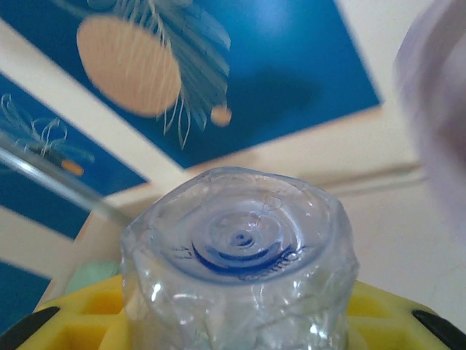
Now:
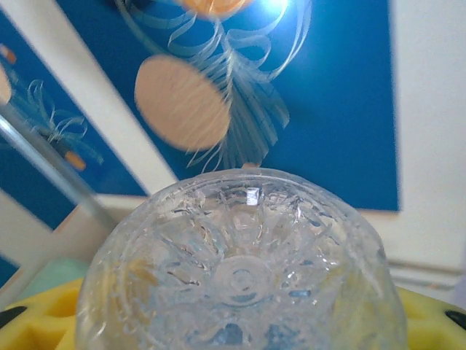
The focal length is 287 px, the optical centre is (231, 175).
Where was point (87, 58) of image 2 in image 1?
[31, 51]
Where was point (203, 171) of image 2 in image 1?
[180, 133]
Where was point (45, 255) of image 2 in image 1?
[73, 264]
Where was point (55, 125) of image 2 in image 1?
[40, 136]
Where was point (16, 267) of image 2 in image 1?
[48, 280]
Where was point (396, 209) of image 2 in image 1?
[377, 103]
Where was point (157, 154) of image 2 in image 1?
[134, 131]
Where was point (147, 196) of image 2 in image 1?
[148, 182]
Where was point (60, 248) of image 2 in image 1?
[85, 254]
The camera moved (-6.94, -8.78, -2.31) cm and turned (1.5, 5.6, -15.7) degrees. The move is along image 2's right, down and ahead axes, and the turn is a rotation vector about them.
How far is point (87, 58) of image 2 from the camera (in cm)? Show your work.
Same point in image 1: (31, 51)
Lens distortion: small
Without the rotation = (31, 51) rotated by (-1.5, -5.6, 15.7) degrees = (34, -5)
Disparity in y = -5 - 58 = -63 px
Pixels from centre = -5 - 175 = -180 px
Depth = (focal length * move down - pixels from centre * move ahead) / disparity = (287 * (-8.78) - (-180) * (-2.31)) / (-63) = (-2519.86 - 415.8) / (-63) = -2935.66 / (-63) = 46.6 cm
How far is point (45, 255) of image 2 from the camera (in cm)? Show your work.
Same point in image 1: (73, 264)
Lens distortion: small
Without the rotation = (73, 264) rotated by (-1.5, -5.6, 15.7) degrees = (12, 225)
Disparity in x = 12 - 45 = -33 px
Pixels from centre = 12 - 231 = -219 px
Depth = (focal length * move right - pixels from centre * move ahead) / disparity = (287 * (-6.94) - (-219) * (-2.31)) / (-33) = (-1991.78 - 505.89) / (-33) = -2497.67 / (-33) = 75.7 cm
